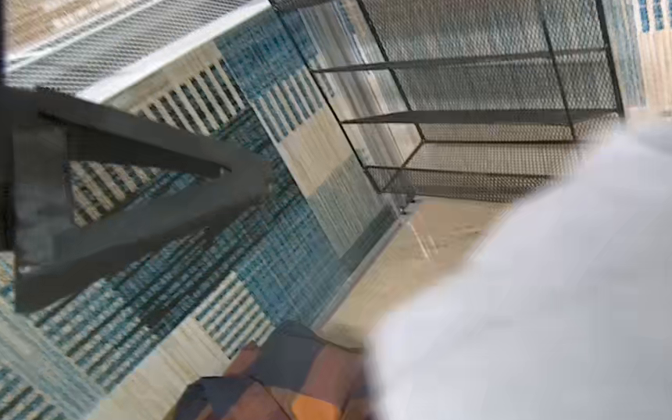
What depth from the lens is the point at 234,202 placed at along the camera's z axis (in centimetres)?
19.3

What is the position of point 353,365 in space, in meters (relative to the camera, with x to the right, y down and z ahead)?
(0.021, 0.143, 0.527)

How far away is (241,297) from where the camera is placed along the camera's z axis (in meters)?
0.737

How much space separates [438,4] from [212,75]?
0.945ft

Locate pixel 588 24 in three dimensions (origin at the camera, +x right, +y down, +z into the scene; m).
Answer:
(0.285, -0.199, 0.553)

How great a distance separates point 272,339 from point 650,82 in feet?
1.650

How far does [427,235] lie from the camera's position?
0.762 meters

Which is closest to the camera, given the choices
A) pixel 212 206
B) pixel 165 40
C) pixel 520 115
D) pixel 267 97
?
pixel 212 206

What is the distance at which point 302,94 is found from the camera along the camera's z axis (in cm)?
79.0

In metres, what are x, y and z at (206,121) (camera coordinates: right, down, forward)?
(-0.143, -0.098, 0.702)

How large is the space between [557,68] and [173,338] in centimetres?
54.2

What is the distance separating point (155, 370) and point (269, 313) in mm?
152

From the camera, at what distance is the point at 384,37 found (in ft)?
2.452

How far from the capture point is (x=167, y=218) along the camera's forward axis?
0.182 metres

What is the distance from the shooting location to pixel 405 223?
82.3 cm

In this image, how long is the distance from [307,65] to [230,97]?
13.3 centimetres

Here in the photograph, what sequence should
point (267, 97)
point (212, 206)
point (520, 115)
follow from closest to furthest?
point (212, 206), point (520, 115), point (267, 97)

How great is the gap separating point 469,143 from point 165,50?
38.5cm

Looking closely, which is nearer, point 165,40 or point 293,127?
point 165,40

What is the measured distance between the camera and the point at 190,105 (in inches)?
27.14

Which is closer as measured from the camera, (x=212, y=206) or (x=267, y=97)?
(x=212, y=206)

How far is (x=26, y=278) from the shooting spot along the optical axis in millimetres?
159

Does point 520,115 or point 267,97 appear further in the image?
point 267,97
